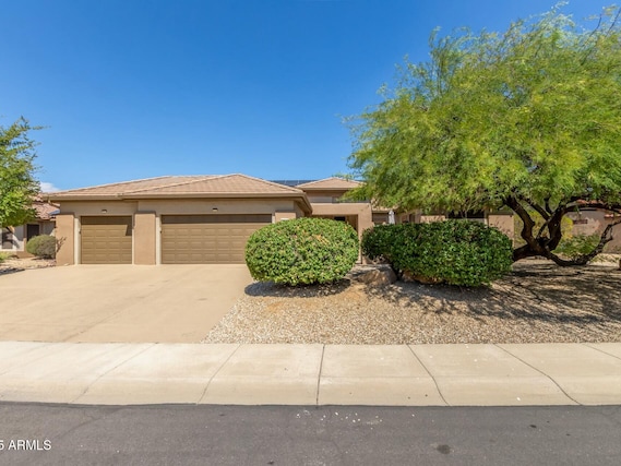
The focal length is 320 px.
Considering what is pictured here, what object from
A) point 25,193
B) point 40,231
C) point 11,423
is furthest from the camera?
point 40,231

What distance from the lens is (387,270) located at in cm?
876

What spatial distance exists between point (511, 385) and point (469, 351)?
1034 mm

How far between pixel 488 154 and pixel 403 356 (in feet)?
11.5

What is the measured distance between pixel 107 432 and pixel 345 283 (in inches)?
244

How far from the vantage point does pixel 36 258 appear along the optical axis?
766 inches

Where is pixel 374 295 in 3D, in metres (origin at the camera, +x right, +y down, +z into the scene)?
(1.54, 1.48, 7.67)

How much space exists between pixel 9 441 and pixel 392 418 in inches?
140

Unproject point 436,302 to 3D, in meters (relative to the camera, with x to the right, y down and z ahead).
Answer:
(2.76, 1.53, 7.00)

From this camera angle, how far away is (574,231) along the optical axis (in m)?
18.2

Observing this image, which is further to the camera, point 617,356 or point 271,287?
point 271,287

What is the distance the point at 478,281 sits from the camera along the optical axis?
23.2 feet

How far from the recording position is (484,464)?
2.56 m

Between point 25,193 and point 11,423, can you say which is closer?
point 11,423

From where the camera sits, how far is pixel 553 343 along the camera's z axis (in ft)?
16.6

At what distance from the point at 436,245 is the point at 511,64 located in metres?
3.86

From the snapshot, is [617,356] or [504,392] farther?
[617,356]

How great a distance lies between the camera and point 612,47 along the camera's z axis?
19.2ft

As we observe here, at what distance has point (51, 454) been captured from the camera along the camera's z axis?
9.36ft

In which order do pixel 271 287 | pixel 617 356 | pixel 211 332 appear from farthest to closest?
pixel 271 287 → pixel 211 332 → pixel 617 356

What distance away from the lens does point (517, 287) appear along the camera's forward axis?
8.12 m

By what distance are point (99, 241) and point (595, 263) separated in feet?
71.6

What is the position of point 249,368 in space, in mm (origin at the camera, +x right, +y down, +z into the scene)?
(-805, 1799, 4344)
